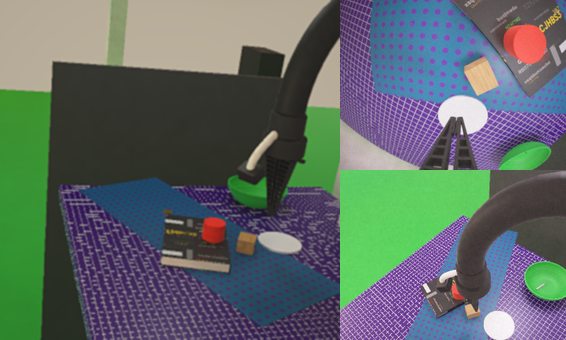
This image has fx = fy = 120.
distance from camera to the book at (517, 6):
10.9 centimeters
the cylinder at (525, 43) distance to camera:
9.8 centimeters
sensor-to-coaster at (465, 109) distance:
19.6 centimeters
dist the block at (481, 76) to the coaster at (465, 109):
7.4 centimeters
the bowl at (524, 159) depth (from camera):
25.3 centimeters
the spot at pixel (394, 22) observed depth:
15.0 centimeters
